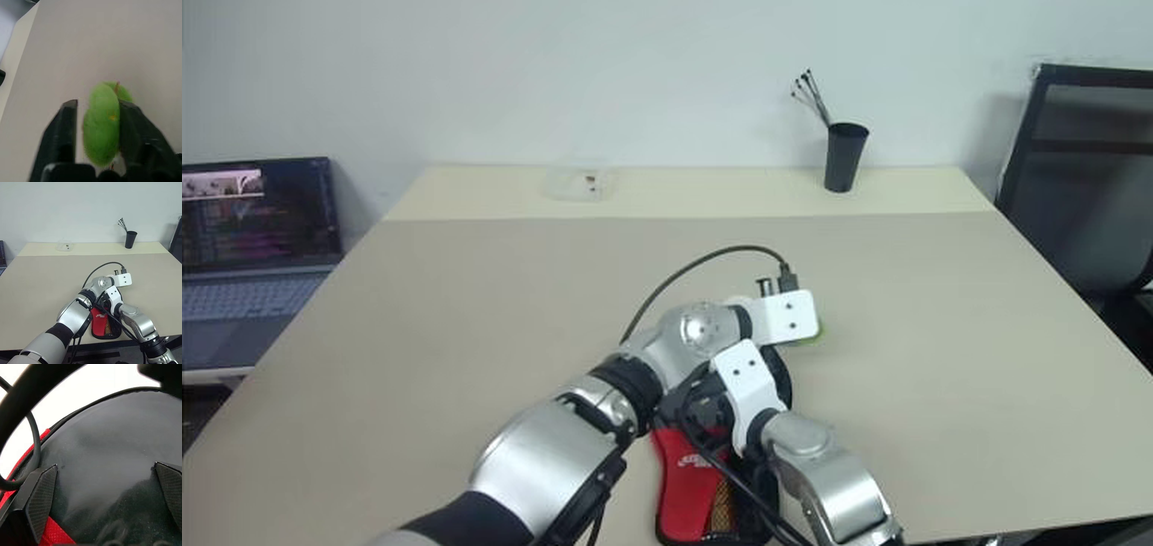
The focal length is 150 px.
camera range to the fuzzy green ball at (103, 125) = 8.4cm
lens-to-pixel (120, 110) distance = 8.9cm
closest to lens, pixel (8, 94) or pixel (122, 133) = pixel (122, 133)
distance camera to pixel (154, 128) = 7.3cm
distance from camera to pixel (7, 41) = 69.3cm
depth of pixel (109, 135) = 8.3cm
